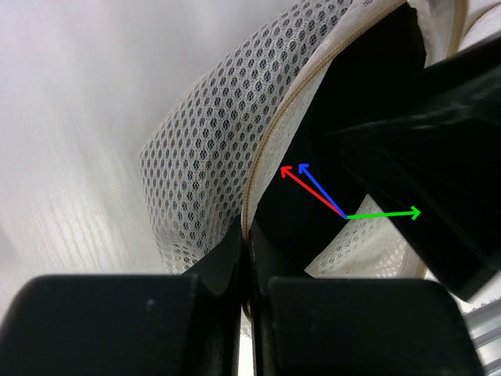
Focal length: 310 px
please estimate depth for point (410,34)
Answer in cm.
16.1 cm, roughly.

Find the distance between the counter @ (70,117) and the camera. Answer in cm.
16.4 cm, roughly.

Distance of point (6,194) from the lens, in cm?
It's about 16.3 cm away.

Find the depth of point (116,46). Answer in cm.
Roughly 16.4 cm.

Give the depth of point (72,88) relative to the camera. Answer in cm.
16.2 cm from the camera.

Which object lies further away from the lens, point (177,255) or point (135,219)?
Point (135,219) is more distant.

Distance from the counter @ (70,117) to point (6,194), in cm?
The distance is about 5.4 cm.

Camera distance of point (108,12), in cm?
Looks like 16.0 cm.

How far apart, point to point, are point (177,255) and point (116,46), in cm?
Around 11.6 cm.

